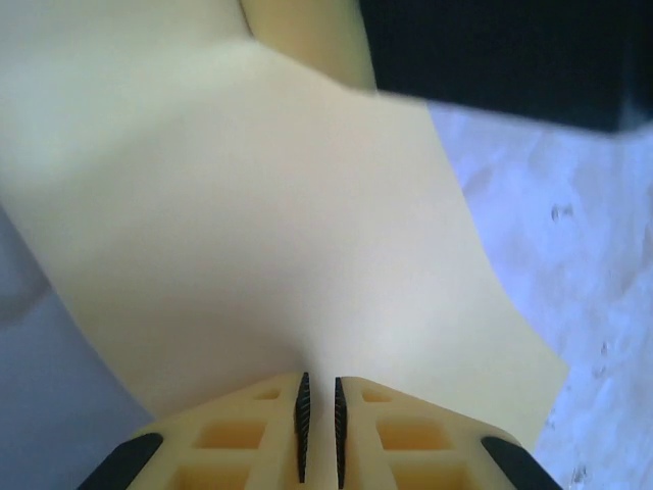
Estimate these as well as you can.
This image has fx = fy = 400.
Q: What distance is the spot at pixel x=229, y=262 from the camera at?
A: Its depth is about 8.4 cm.
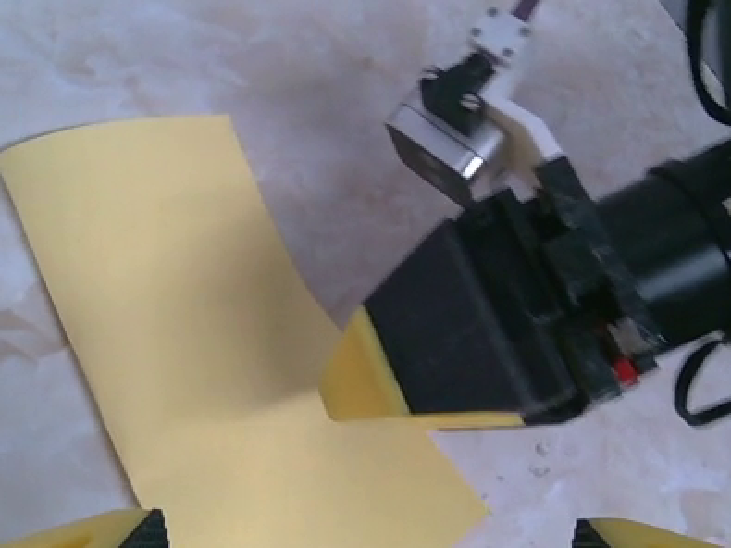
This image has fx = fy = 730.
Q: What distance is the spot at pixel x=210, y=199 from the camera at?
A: Its depth is about 29.7 cm.
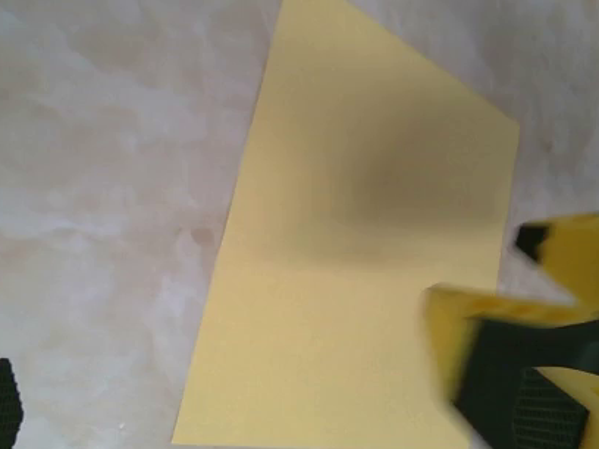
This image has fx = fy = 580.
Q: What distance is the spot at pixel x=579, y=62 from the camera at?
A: Its depth is about 41.4 cm.
